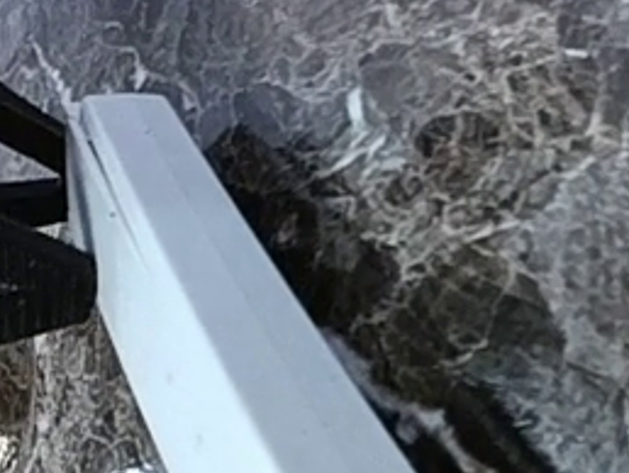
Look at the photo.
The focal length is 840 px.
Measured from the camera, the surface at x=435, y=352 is 4.8 in away.
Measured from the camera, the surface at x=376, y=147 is 5.6 in away.
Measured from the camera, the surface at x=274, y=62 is 6.9 in away.
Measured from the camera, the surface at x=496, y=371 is 4.5 in away.
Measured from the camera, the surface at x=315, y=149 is 6.2 in away.
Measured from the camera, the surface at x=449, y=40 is 5.3 in away.
